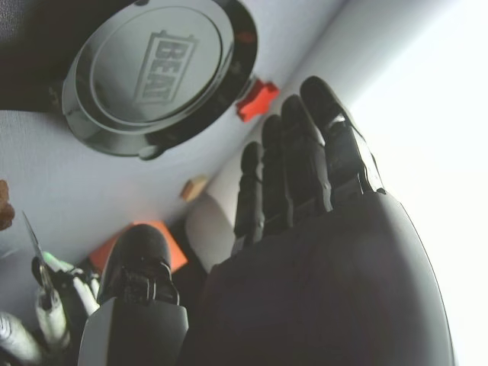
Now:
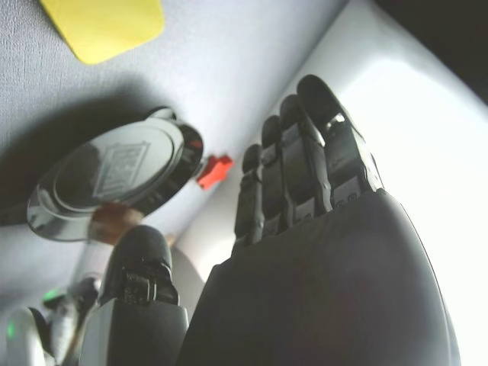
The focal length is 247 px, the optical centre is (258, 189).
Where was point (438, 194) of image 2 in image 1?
out of view
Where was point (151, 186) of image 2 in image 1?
[192, 106]
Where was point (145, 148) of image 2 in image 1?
[192, 46]
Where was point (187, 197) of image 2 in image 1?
[225, 129]
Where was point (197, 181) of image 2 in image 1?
[239, 108]
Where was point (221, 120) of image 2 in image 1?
[276, 26]
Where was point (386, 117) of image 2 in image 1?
[472, 38]
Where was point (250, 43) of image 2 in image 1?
out of view
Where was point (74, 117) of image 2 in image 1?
out of view
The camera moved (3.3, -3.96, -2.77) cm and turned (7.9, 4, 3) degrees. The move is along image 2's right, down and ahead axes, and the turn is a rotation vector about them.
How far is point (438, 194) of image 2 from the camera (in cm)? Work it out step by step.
In image 1: out of view, so can't triangulate
Estimated depth ≈ 31.7 cm
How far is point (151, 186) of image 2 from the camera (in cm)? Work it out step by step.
In image 1: (192, 106)
Lens distortion: small
With the camera's turn undone = (192, 106) rotated by (-7.9, -4, -3) degrees = (172, 145)
Shift in y = 145 - 186 = -41 px
Pixels from centre = 145 - 189 = -44 px
Depth = (focal length * move down - pixels from centre * move ahead) / shift = (247 * (-3.96) - (-44) * (-2.77)) / (-41) = (-978.12 - 121.88) / (-41) = -1100 / (-41) = 26.8 cm
